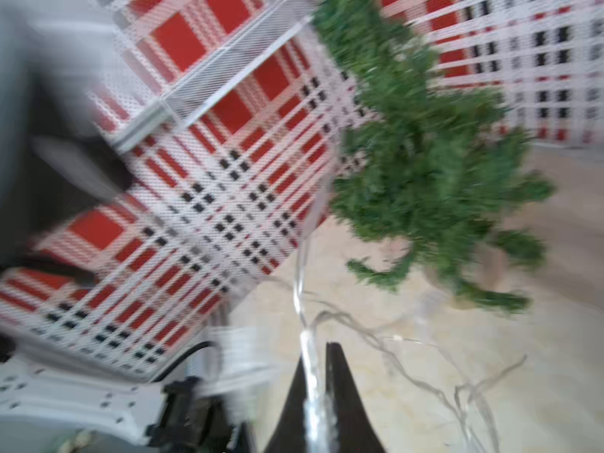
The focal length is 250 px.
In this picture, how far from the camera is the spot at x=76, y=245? about 55.7 cm
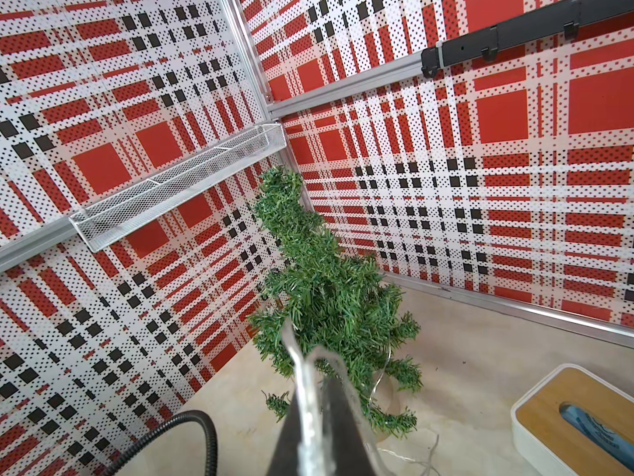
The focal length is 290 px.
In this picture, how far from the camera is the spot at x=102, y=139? about 55.6 cm
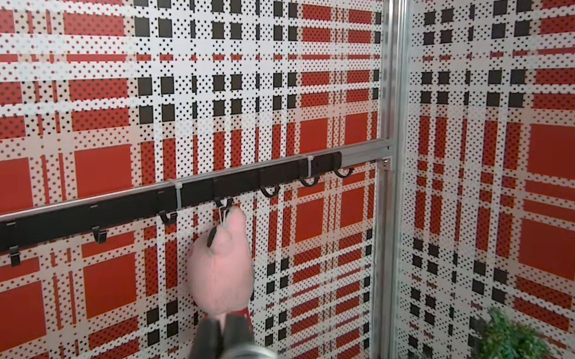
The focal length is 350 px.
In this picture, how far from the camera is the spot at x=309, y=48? about 59.5 cm
